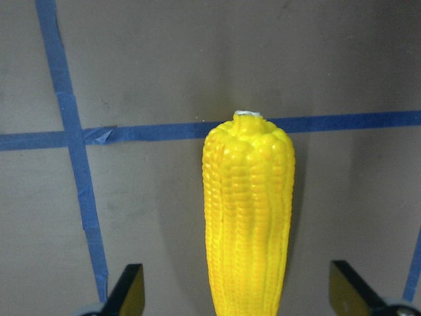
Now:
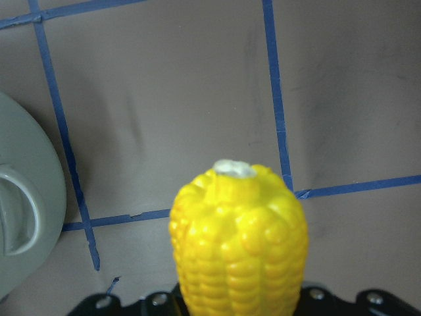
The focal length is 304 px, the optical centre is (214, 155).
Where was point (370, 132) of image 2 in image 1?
[230, 18]
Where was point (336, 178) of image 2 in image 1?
[164, 109]
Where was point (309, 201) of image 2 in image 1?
[114, 150]
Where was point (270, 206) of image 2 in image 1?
moved
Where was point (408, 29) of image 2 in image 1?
out of view
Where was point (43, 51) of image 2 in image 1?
out of view
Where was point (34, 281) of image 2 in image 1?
out of view
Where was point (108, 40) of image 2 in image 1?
out of view
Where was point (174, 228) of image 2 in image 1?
moved
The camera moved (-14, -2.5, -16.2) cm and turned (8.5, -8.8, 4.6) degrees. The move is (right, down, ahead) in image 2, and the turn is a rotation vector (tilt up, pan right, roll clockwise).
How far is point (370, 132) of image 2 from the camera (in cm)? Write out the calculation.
In image 1: (230, 18)
Lens distortion: small
Without the rotation = (230, 18) rotated by (-8.5, 8.8, -4.6) degrees = (266, 65)
Parallax in x = 266 − 370 = -104 px
Pixels from centre = 266 − 214 = 52 px
Depth = (focal length × move right − pixels from centre × move ahead) ÷ parallax = (304 × (-14) − 52 × (-16.2)) ÷ (-104) = (-4256 − (-842.4)) ÷ (-104) = -3413.6 ÷ (-104) = 32.8 cm
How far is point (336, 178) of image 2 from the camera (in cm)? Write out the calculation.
In image 1: (164, 109)
Lens distortion: small
Without the rotation = (164, 109) rotated by (-8.5, 8.8, -4.6) degrees = (210, 157)
Parallax in x = 210 − 336 = -126 px
Pixels from centre = 210 − 214 = -4 px
Depth = (focal length × move right − pixels from centre × move ahead) ÷ parallax = (304 × (-14) − (-4) × (-16.2)) ÷ (-126) = (-4256 − 64.8) ÷ (-126) = -4320.8 ÷ (-126) = 34.3 cm
